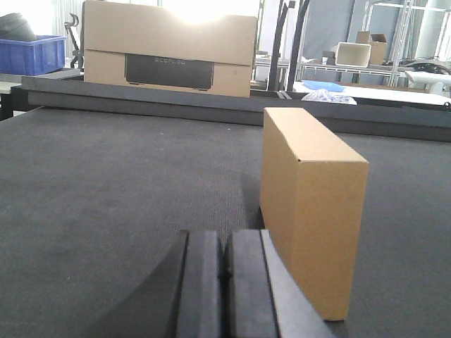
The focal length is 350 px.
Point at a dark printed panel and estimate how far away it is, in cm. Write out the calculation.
Position in the image: (168, 60)
Opposite edges: (125, 68), (213, 76)
Size in pixels = √((213 − 125)² + (76 − 68)²) = 88 px
True size ≈ 24.9 cm
Depth = focal length × true size / size in pixels = 350 × 24.9 / 88 = 99.0 cm
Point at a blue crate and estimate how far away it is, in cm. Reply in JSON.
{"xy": [32, 55], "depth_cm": 156.1}
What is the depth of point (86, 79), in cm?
101.5
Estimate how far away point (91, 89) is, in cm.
97.2
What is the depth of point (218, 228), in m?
0.450
